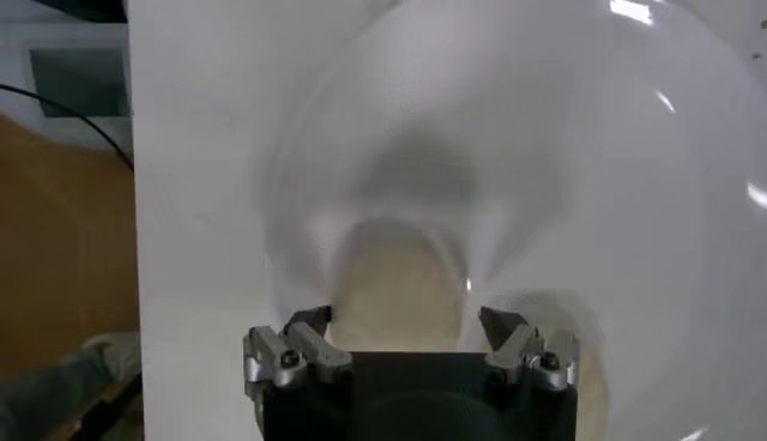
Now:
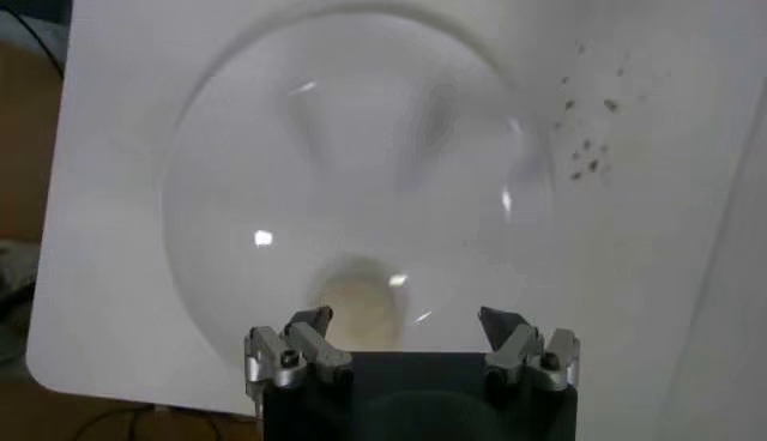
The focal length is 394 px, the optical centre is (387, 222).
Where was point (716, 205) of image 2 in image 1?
out of view
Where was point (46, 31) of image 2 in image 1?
[110, 122]
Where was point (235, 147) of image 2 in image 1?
[343, 184]
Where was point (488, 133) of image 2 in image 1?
[665, 89]
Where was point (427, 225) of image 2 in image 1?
[605, 231]
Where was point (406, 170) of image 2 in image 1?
[564, 164]
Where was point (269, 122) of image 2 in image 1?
[378, 143]
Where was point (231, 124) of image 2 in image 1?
[333, 156]
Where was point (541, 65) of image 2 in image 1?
out of view
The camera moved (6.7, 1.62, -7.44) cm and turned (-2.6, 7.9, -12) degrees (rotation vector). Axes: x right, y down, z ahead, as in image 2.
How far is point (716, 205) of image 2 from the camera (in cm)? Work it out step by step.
Match in image 1: out of view, so can't triangulate
Estimated depth ≈ 37.9 cm
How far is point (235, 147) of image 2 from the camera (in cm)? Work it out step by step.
Match in image 1: (343, 184)
Lens distortion: small
Without the rotation = (343, 184) rotated by (2.6, -7.9, 12) degrees = (298, 150)
Shift in x = 298 - 235 = 63 px
Pixels from centre = 298 - 387 = -89 px
Depth = (focal length × move right - pixels from centre × move ahead) / shift = (394 × 6.7 - (-89) × (-7.44)) / 63 = (2639.8 - 662.16) / 63 = 1977.64 / 63 = 31.4 cm
